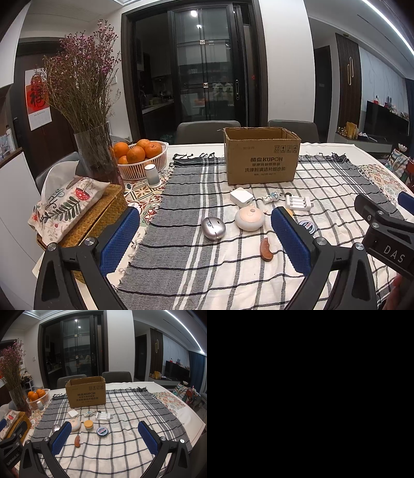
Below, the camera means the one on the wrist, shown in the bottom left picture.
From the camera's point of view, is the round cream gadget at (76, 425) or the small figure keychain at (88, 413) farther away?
Looks like the small figure keychain.
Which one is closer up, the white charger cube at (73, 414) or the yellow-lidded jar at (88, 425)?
Going with the yellow-lidded jar.
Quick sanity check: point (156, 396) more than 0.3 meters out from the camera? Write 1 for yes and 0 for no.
1
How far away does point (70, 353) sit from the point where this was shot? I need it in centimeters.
About 137.8 centimeters.
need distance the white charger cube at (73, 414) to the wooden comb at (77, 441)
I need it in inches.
Looks like 6.5 inches.
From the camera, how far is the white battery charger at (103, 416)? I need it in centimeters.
It's roughly 41.3 centimeters from the lens.
